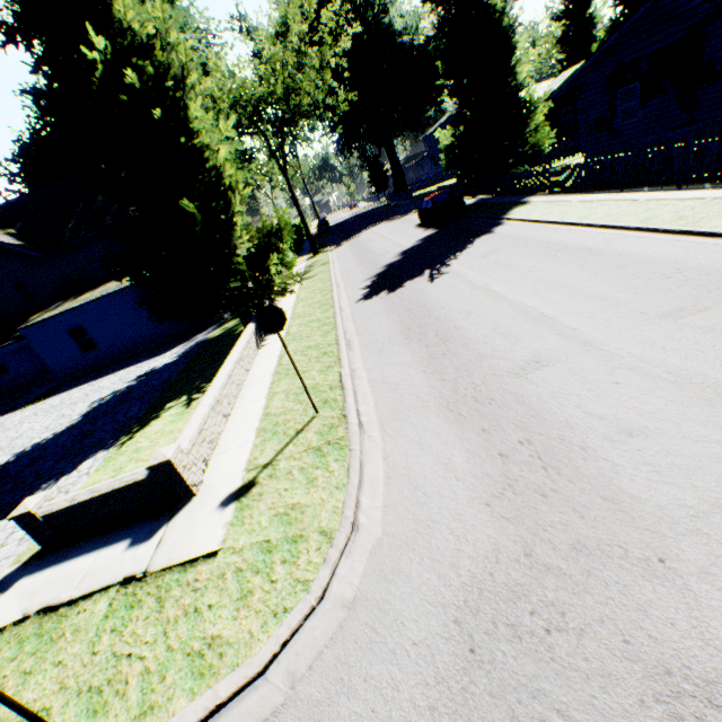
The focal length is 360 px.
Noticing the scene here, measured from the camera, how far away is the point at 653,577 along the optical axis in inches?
118

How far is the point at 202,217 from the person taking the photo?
1168 centimetres

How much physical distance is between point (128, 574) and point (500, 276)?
10.8 metres

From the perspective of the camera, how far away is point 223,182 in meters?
13.6

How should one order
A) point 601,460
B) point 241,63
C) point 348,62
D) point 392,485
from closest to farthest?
point 601,460 → point 392,485 → point 241,63 → point 348,62

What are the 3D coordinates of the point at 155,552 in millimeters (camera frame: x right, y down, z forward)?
(-3001, 2787, 5262)

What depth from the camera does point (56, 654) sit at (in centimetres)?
429

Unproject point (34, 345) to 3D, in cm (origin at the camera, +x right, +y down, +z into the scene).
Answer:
(-1783, -83, 1970)

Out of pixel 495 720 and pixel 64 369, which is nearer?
pixel 495 720

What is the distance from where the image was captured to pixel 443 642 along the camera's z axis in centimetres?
311

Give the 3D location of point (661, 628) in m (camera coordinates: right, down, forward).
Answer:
(2.25, 2.00, 2.70)

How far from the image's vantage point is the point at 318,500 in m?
5.02

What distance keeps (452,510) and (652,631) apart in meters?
1.90

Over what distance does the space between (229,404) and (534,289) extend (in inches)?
315

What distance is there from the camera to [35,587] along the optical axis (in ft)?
18.1

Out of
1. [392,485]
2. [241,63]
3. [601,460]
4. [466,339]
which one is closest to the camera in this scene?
[601,460]

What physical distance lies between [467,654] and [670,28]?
77.5 ft

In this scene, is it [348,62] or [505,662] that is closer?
[505,662]

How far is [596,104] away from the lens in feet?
61.3

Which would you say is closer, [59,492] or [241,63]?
[59,492]

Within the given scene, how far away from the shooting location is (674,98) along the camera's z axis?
52.5 ft

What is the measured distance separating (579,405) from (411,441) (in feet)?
7.91

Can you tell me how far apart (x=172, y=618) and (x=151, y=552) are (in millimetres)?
1439
